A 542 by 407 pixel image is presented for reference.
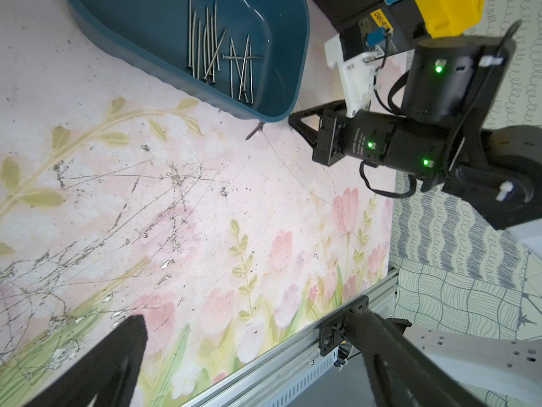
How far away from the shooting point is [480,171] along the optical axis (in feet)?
0.719

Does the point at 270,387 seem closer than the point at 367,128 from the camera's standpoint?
No

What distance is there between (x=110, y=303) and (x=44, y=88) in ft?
0.658

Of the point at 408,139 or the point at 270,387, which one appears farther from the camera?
the point at 270,387

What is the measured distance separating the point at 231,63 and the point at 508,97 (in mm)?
664

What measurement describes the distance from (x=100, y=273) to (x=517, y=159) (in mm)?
395

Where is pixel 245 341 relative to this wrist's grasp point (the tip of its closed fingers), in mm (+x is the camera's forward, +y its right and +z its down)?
(272, -35, 158)

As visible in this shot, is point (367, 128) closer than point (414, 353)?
No

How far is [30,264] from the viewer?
0.606 ft

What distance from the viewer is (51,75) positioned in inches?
7.04

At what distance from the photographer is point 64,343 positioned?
0.208 meters

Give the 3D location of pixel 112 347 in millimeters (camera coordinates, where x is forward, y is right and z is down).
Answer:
(73, -53, 45)

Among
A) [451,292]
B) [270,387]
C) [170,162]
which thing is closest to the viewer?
[170,162]

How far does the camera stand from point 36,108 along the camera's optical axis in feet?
0.574

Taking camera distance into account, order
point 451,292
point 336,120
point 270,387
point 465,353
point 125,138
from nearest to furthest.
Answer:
point 125,138 → point 336,120 → point 465,353 → point 270,387 → point 451,292

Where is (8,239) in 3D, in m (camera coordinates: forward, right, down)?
(0.174, -0.221, 0.029)

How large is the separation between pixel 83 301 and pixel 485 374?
50.3 cm

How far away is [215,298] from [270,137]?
0.780 ft

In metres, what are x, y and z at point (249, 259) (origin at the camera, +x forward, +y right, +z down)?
(0.353, -0.035, 0.080)

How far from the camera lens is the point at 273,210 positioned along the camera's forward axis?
37.6 centimetres

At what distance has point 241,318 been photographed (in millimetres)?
358

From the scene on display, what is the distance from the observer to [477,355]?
34.7 cm

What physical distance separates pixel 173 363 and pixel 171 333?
39mm

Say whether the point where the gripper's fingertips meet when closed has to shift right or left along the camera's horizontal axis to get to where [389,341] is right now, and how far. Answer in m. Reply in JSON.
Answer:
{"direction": "right", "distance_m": 0.049}

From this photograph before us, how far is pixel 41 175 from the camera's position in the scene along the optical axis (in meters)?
0.183

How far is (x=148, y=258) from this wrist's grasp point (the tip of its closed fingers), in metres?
0.205

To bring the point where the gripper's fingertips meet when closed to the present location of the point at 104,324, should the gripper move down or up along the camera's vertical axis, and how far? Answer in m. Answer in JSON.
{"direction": "down", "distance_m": 0.071}
